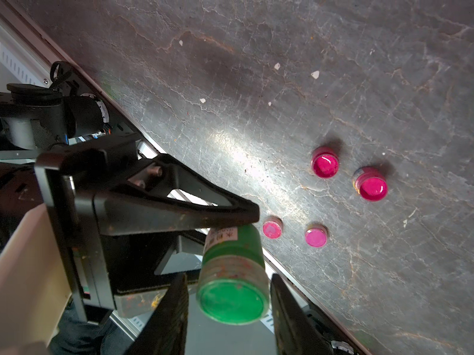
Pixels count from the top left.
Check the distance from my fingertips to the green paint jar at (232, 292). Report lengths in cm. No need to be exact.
1 centimetre, roughly.
